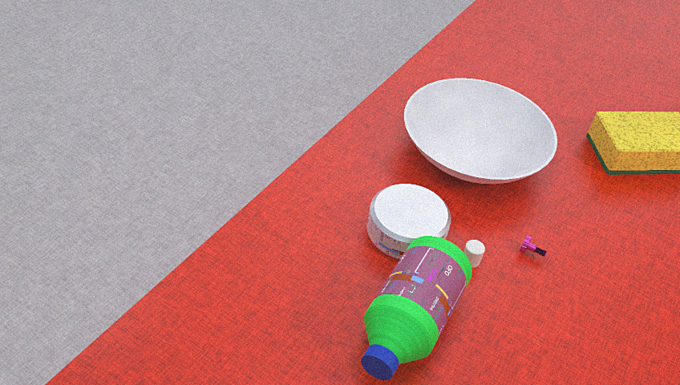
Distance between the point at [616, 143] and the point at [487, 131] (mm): 151 mm
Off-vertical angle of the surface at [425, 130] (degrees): 53 deg
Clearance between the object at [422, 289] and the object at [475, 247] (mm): 40 mm
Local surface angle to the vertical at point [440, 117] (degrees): 54 deg
